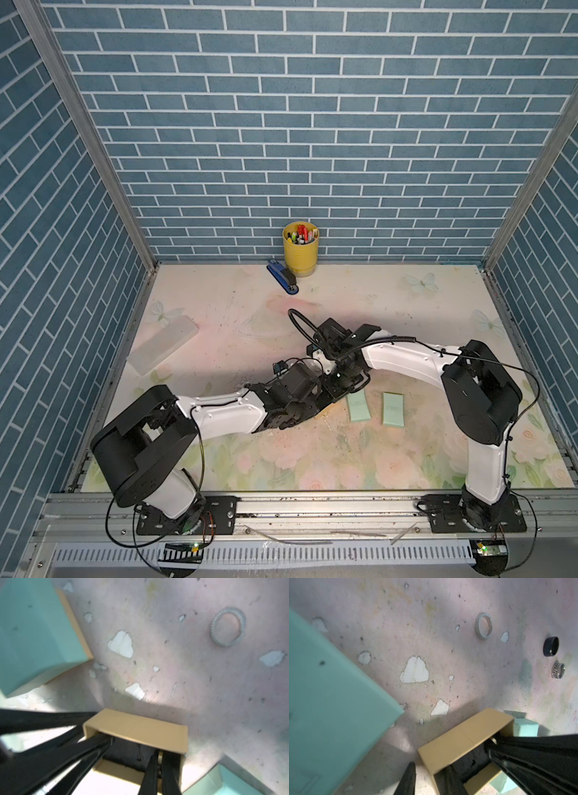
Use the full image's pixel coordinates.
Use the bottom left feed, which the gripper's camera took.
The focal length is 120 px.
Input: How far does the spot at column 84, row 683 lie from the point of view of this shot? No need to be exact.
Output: 12 centimetres
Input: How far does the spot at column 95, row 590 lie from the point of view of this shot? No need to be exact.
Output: 9 centimetres
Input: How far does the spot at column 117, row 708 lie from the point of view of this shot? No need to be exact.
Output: 12 centimetres
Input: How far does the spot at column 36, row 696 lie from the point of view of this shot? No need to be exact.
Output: 15 centimetres
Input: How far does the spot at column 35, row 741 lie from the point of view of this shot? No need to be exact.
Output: 17 centimetres
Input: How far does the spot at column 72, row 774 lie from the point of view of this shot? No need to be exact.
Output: 9 centimetres
